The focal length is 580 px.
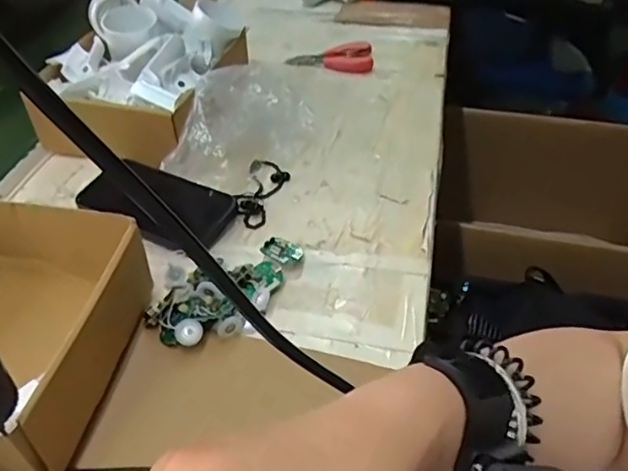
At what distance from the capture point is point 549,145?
1.069m

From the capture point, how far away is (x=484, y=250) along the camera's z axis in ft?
2.750

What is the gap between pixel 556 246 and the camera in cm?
81.4

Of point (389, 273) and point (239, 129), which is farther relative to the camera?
point (239, 129)

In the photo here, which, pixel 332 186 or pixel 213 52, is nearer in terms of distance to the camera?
pixel 332 186

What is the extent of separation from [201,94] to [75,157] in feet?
0.552

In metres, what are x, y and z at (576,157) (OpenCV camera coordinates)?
(0.481, -0.143, 1.059)

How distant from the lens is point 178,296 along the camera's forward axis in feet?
1.531

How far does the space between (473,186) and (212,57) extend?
2.314ft

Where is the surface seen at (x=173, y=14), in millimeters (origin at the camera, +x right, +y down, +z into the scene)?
(-162, -254, 666)

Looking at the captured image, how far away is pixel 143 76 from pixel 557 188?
84.3cm

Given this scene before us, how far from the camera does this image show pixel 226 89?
59.7 cm

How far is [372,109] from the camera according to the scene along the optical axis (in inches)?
26.99

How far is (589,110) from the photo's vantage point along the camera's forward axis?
1.388 meters

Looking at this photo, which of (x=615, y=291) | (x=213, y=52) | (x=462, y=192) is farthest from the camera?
(x=462, y=192)

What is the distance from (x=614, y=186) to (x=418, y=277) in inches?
30.35

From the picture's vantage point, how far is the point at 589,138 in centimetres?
102.5

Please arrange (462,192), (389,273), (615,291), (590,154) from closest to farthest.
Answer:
1. (389,273)
2. (615,291)
3. (590,154)
4. (462,192)

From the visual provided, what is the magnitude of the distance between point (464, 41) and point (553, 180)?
1.344 ft

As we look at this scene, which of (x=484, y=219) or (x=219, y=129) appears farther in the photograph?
(x=484, y=219)

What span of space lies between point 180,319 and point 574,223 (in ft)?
3.195

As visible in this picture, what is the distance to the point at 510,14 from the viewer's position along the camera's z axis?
3.921ft

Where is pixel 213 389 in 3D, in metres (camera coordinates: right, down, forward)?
(-0.072, 0.109, 0.411)
